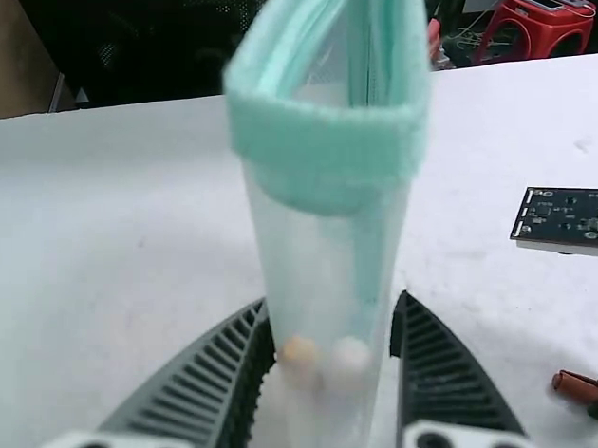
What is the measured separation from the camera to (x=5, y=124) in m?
0.455

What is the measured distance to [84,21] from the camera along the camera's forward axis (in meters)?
0.570

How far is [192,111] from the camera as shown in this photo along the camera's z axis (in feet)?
1.552

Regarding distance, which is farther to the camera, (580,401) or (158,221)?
(158,221)

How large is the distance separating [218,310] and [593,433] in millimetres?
240

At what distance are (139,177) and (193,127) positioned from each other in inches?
3.45

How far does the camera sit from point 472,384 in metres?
0.090

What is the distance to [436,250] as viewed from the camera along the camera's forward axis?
33.9 centimetres

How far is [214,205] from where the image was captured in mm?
374

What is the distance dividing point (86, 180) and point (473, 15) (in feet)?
7.949

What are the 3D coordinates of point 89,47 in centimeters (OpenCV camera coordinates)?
(-29.1, -24.5, 60.0)

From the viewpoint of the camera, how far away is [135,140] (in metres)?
0.438

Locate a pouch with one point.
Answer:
(324,139)

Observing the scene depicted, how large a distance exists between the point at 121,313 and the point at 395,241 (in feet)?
0.696

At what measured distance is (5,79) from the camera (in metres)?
1.238

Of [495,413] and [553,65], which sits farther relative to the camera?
[553,65]

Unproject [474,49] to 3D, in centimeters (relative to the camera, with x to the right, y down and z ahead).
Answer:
(84.5, -84.1, 207.5)

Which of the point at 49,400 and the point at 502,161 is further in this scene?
the point at 502,161
